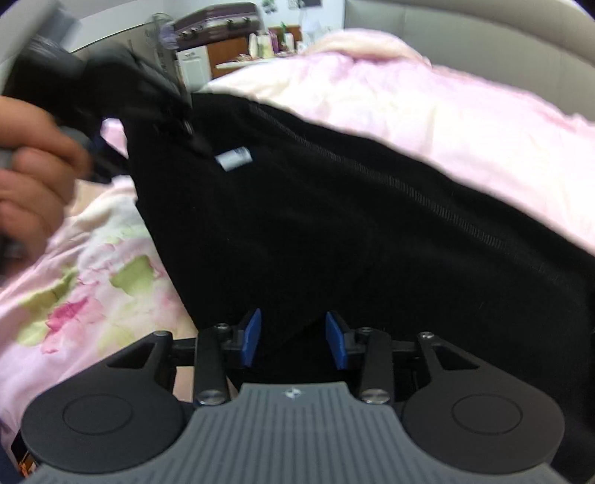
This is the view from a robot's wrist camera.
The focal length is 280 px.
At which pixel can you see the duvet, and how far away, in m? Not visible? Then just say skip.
(464, 123), 0.317 m
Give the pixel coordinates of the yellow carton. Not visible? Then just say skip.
skip
